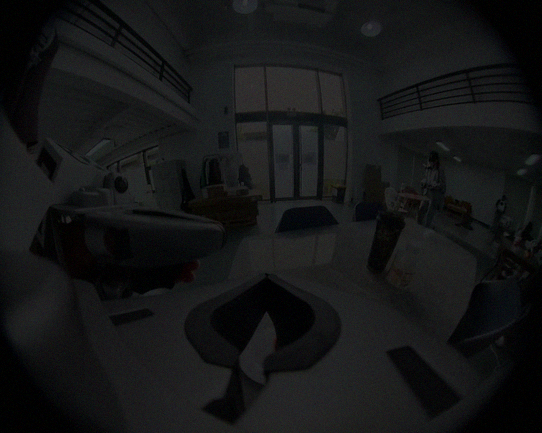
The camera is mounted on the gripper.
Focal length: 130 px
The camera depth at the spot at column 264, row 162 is 12 ft.
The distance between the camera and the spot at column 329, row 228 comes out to 2 ft.
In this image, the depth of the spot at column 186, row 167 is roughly 10 ft.
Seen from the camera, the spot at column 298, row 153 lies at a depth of 12 ft.
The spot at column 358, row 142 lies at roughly 11 ft from the camera.
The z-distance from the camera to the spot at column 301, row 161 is 12 ft.
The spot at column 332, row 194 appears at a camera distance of 13 ft.
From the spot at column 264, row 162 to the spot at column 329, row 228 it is 11 ft.
